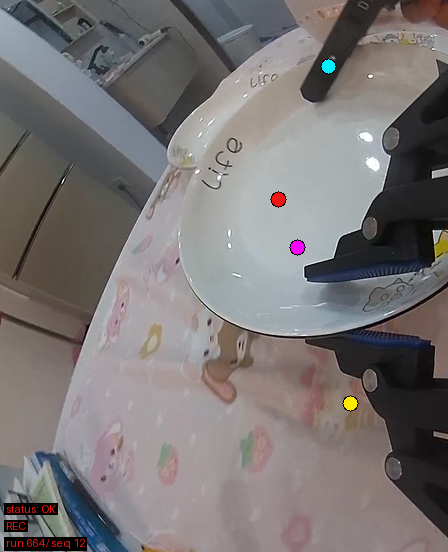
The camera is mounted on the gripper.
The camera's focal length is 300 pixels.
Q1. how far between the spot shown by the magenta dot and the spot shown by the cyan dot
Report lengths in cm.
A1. 13.2

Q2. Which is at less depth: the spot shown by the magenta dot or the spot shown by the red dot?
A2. spot shown by the magenta dot

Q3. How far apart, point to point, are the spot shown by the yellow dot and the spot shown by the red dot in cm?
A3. 13.1

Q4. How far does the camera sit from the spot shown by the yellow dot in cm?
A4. 14.4

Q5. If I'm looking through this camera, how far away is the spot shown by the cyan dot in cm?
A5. 15.4

